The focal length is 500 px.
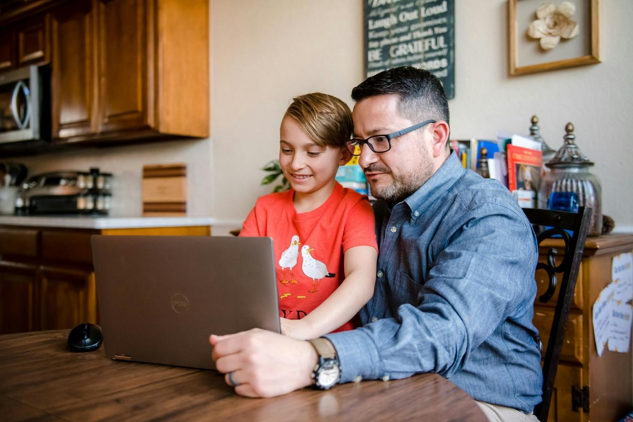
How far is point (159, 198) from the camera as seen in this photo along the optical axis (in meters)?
3.07

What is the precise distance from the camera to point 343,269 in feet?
3.95

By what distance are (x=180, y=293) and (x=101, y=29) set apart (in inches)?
103

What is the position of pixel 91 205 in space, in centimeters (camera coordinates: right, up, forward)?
(-142, 4, 316)

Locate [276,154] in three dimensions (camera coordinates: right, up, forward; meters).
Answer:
(-0.21, 0.29, 2.59)

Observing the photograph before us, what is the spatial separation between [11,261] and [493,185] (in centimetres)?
293

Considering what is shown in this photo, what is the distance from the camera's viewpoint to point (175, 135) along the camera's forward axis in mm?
2781

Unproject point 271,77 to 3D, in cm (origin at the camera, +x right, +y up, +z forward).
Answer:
(-24, 70, 261)

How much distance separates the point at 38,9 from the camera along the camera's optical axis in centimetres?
318

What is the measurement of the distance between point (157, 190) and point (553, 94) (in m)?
2.26

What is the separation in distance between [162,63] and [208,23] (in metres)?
0.43

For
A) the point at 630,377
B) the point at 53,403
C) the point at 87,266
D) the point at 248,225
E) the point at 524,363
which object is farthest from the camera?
the point at 87,266

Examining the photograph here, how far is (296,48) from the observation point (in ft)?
8.23

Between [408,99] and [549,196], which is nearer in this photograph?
[408,99]

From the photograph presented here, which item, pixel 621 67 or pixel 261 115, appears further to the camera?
pixel 261 115

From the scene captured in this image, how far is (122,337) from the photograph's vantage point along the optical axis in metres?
0.88

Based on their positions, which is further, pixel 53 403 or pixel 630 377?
pixel 630 377

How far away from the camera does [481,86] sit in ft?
6.40

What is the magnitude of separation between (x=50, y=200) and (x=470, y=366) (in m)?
2.99

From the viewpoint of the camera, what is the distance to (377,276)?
1179 millimetres

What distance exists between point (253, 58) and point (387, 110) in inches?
68.0

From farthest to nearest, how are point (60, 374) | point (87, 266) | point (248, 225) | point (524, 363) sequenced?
point (87, 266)
point (248, 225)
point (524, 363)
point (60, 374)

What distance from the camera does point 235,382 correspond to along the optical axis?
2.29 feet
